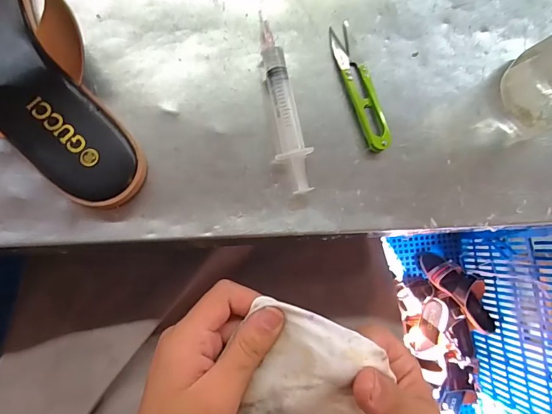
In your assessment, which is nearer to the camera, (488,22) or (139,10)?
(139,10)

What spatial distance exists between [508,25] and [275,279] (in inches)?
12.42

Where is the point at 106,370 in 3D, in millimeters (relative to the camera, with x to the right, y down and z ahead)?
(-148, 143, 328)

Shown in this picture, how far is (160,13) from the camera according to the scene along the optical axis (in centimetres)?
27.2

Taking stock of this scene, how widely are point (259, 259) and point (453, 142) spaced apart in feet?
0.71

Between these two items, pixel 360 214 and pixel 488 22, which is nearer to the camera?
pixel 360 214

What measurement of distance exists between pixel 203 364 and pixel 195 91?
18.5 centimetres

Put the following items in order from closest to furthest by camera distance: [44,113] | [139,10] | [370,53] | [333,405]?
[333,405] < [44,113] < [139,10] < [370,53]

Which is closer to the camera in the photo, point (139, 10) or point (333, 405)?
point (333, 405)

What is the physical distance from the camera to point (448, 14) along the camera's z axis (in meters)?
0.31

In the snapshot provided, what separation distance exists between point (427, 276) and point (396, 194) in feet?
2.82

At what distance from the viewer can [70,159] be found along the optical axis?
24.0 centimetres

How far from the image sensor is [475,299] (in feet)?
3.31

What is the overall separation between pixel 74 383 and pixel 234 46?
31.0cm

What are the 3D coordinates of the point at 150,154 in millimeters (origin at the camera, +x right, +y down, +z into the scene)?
(-88, -37, 263)

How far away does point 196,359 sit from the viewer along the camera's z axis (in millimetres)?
220

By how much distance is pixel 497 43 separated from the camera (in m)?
0.32

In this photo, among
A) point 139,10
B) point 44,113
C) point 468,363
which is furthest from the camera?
point 468,363

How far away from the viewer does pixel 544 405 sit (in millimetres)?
869

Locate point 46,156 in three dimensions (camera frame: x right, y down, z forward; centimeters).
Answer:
(-14.5, -3.2, 23.7)

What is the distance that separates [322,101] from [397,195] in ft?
0.31

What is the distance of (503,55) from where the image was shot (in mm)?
316

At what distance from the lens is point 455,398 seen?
1066 millimetres
